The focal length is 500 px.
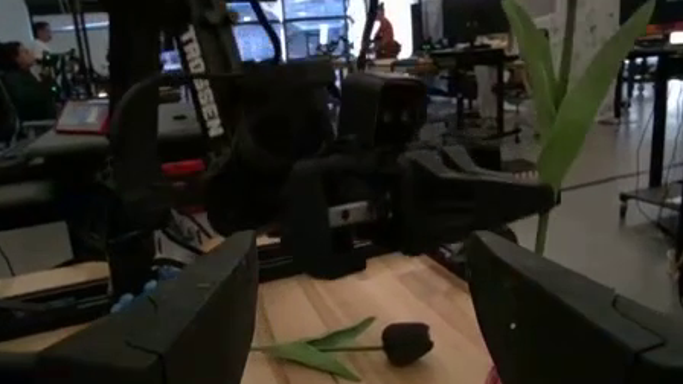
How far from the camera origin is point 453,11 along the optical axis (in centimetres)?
446.6

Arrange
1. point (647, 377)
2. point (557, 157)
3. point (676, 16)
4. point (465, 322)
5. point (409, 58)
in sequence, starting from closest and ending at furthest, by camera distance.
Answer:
point (647, 377) < point (557, 157) < point (465, 322) < point (676, 16) < point (409, 58)

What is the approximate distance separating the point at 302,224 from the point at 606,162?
4226 millimetres

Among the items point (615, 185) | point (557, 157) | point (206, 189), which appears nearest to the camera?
point (557, 157)

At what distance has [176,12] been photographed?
1.274 ft

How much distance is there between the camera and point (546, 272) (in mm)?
86

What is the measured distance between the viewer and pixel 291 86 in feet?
1.118

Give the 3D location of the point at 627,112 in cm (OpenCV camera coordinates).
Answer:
(294.6, -83.1, 517.9)

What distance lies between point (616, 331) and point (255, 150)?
309 mm

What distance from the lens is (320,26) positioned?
5180mm

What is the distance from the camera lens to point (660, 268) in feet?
7.541

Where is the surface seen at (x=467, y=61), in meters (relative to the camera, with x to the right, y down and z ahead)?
(1.125, -1.174, 4.449)

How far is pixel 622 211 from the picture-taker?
9.613ft

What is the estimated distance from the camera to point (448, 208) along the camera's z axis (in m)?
0.275

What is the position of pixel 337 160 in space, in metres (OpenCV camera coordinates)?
(-0.002, -0.017, 0.262)

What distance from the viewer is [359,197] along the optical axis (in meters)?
0.271

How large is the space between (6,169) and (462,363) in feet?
2.946

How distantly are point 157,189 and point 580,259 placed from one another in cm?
233.9

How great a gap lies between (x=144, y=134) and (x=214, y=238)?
28.5cm

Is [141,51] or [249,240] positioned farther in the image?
[141,51]

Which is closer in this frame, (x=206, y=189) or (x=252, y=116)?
(x=252, y=116)

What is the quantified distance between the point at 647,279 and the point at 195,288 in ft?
8.391

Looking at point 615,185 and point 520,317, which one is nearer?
point 520,317
